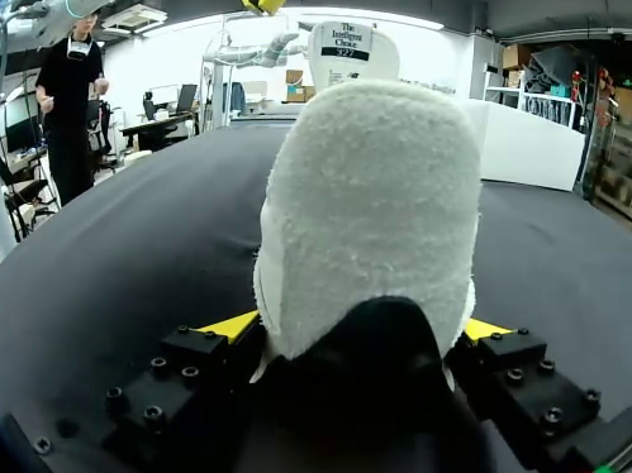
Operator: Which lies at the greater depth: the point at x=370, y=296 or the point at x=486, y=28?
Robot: point at x=486, y=28
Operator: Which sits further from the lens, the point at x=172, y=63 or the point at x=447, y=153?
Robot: point at x=172, y=63
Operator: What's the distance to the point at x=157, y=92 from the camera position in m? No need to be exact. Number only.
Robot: 4.1
